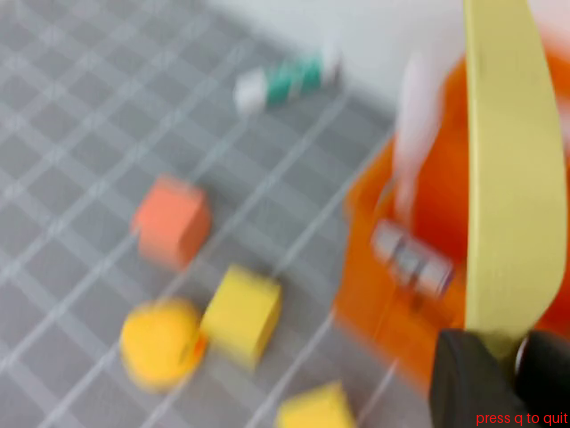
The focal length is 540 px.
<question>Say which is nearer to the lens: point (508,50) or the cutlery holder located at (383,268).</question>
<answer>point (508,50)</answer>
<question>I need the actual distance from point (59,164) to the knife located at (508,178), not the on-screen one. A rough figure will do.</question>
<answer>15 inches</answer>
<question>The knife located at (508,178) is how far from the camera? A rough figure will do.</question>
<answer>4 inches</answer>
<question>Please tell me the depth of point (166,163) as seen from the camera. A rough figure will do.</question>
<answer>16 inches</answer>
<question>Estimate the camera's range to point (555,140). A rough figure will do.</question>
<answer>4 inches</answer>
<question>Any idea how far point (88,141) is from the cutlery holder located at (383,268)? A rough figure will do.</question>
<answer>10 inches</answer>
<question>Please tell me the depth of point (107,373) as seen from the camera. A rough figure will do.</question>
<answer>13 inches</answer>
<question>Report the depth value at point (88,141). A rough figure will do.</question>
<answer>17 inches</answer>
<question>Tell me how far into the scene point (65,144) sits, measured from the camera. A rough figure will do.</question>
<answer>17 inches</answer>
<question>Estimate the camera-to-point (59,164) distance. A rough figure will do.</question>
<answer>16 inches</answer>
